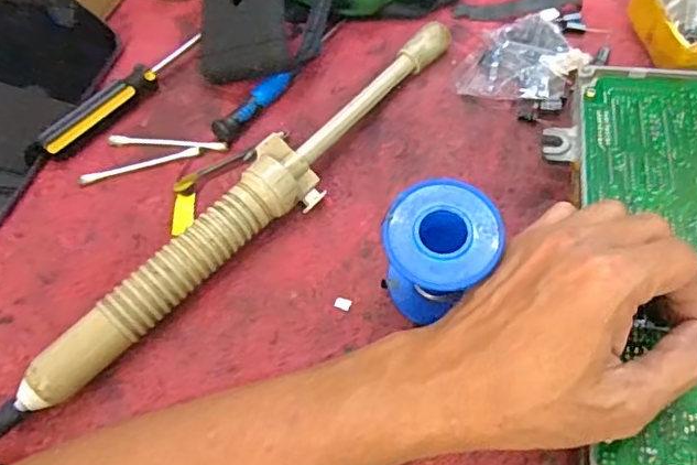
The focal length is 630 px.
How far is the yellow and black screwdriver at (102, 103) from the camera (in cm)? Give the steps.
Opposite edges: (30, 159), (201, 34)
Physical size across the line of sight ≈ 13.4 cm
Size in pixels = √((201 − 30)² + (159 − 34)²) = 212 px
Distance from the camera = focal length × physical size / size in pixels = 630 × 13.4 / 212 = 39.8 cm
